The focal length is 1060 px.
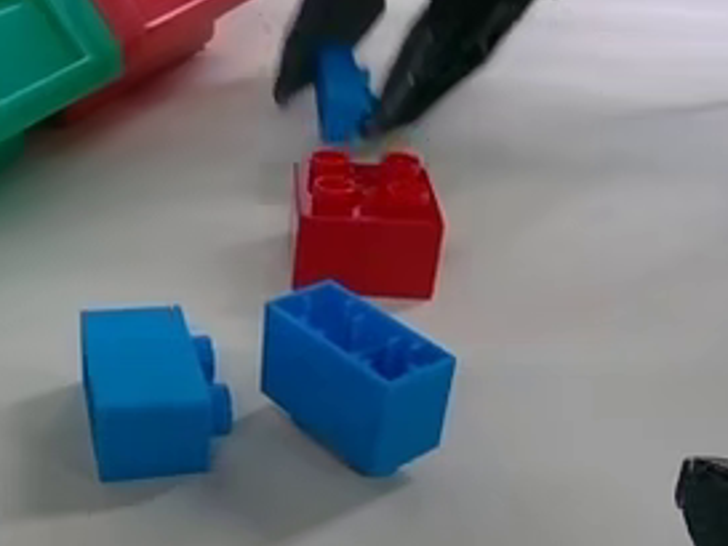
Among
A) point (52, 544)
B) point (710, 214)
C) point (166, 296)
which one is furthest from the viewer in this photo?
point (710, 214)

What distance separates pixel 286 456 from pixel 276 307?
2.7 cm

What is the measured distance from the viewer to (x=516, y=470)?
0.632 ft

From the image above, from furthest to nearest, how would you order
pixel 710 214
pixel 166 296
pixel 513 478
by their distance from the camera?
pixel 710 214
pixel 166 296
pixel 513 478

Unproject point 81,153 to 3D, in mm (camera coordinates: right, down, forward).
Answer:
(-80, -34, 298)

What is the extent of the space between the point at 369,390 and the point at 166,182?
5.12 inches

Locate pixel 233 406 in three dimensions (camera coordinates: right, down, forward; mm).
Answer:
(-25, 26, 200)

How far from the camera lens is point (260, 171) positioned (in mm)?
296

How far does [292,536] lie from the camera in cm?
17.1

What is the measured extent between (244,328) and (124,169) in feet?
0.288

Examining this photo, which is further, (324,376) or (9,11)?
(9,11)

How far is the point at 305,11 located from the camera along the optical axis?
340 mm

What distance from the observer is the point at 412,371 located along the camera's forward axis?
0.176 metres

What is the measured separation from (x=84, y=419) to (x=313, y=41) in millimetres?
177

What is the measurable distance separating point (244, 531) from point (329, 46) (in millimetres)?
199

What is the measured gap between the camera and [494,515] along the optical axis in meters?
0.181

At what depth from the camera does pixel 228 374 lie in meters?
0.209

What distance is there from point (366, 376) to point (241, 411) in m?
0.035

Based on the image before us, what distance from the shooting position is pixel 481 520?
0.180 metres

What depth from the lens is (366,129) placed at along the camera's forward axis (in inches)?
12.54

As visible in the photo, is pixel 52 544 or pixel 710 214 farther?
pixel 710 214

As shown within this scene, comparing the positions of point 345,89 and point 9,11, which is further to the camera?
point 345,89

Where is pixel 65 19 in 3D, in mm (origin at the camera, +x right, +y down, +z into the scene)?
(-76, -64, 270)
